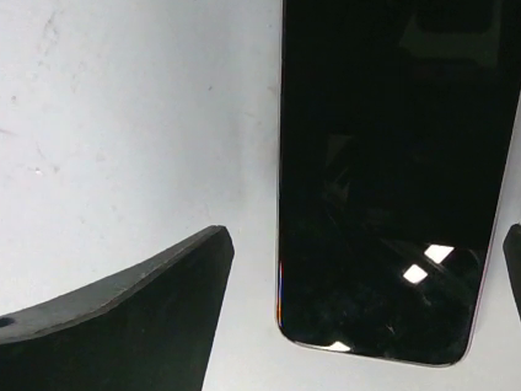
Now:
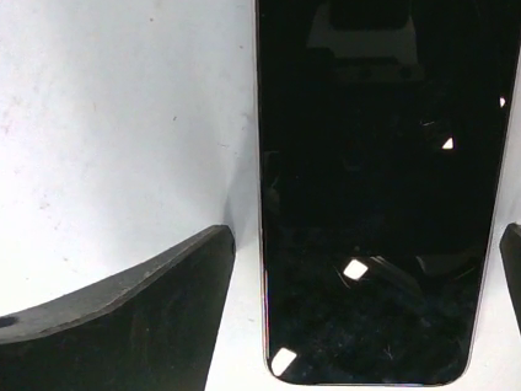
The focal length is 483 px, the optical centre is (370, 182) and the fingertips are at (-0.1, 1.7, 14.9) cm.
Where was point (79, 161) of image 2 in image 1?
[128, 121]
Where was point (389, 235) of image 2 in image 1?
[395, 218]
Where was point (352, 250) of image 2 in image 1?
[360, 224]
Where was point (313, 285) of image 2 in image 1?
[323, 252]
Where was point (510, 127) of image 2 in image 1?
[519, 124]
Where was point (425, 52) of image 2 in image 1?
[439, 41]
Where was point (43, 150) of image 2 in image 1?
[101, 109]
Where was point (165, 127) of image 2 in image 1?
[201, 95]
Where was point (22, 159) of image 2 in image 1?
[84, 115]
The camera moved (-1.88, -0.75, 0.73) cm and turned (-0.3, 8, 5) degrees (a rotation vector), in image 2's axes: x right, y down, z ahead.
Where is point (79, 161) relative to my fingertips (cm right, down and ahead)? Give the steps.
Same point in image 1: (128, 121)
Lens distortion: small
With the camera's turn undone = (128, 121) rotated by (0.3, -8, -5) degrees = (31, 139)
Parallax in x = 31 - 79 = -48 px
Pixels from centre = 31 - 370 = -339 px
Depth = (focal length · move right - pixels from centre · move ahead) / parallax = (483 · (-1.88) - (-339) · 0.73) / (-48) = (-908.04 - (-247.47)) / (-48) = -660.57 / (-48) = 13.8 cm
Right of the camera = (x - centre x) · depth / focal length = (79 - 370) · 13.8 / 483 = -8.3 cm
Down from the camera = (y - centre y) · depth / focal length = (161 - 182) · 13.8 / 483 = -0.6 cm
Offset = (right, down, depth) - fingertips = (-8.3, -0.6, 13.8) - (-0.1, 1.7, 14.9) = (-8.2, -2.3, -1.1) cm
If I closed now, would that point be between the fingertips? no
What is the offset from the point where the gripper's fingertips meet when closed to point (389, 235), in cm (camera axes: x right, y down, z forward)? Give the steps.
Same point in image 1: (395, 218)
Lens distortion: small
With the camera's turn undone = (395, 218) rotated by (0.3, -8, -5) degrees = (330, 216)
Parallax in x = 330 - 389 = -59 px
Pixels from centre = 330 - 370 = -40 px
Depth = (focal length · move right - pixels from centre · move ahead) / parallax = (483 · (-1.88) - (-40) · 0.73) / (-59) = (-908.04 - (-29.2)) / (-59) = -878.84 / (-59) = 14.9 cm
Right of the camera = (x - centre x) · depth / focal length = (389 - 370) · 14.9 / 483 = 0.6 cm
Down from the camera = (y - centre y) · depth / focal length = (235 - 182) · 14.9 / 483 = 1.6 cm
Offset = (right, down, depth) - fingertips = (0.6, 1.6, 14.9) - (-0.1, 1.7, 14.9) = (0.7, -0.1, 0.0) cm
If I closed now, would that point be between the fingertips? yes
